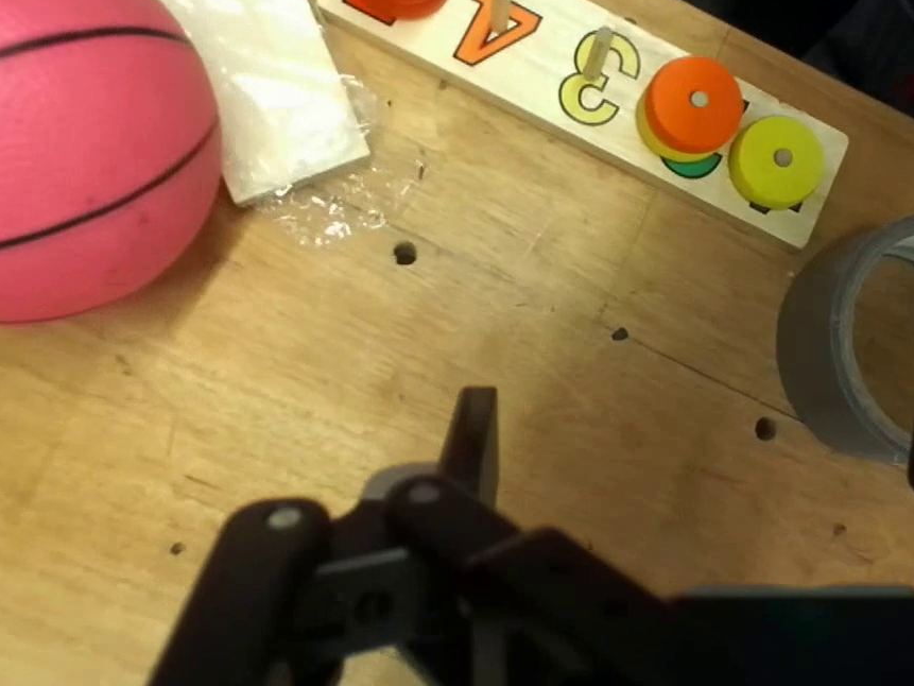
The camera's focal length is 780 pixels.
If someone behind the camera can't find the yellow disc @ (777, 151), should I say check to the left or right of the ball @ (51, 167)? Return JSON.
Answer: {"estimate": "right"}
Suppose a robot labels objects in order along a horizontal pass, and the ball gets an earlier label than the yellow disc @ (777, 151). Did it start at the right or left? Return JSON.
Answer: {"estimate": "left"}
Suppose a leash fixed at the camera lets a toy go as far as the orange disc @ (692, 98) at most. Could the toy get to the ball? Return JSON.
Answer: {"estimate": "yes"}
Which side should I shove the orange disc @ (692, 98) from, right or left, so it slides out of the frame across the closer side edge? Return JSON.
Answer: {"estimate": "left"}
